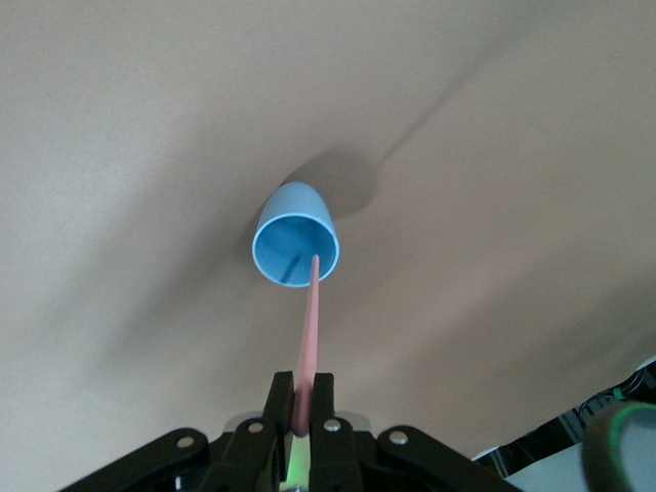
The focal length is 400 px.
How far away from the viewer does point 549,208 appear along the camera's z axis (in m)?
0.472

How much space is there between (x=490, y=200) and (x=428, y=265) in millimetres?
108

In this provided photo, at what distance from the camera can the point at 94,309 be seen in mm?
492

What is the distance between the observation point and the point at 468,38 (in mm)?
368

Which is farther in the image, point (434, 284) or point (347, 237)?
point (434, 284)

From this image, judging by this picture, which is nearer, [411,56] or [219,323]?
[411,56]

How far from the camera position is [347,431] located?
11.5cm

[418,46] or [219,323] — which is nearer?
[418,46]

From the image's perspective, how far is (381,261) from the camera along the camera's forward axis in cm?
49.1

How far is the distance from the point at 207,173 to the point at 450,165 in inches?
10.26

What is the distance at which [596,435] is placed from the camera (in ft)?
0.646

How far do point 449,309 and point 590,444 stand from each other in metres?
0.344

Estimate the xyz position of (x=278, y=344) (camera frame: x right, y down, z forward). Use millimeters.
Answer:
(-72, 134, 547)

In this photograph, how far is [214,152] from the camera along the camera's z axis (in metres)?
0.404

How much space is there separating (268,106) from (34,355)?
456 mm

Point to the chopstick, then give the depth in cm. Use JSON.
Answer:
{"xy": [308, 338], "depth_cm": 19.1}

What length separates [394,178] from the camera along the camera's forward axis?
1.430 feet

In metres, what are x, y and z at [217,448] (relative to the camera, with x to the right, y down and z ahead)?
(-0.033, 0.058, 0.114)
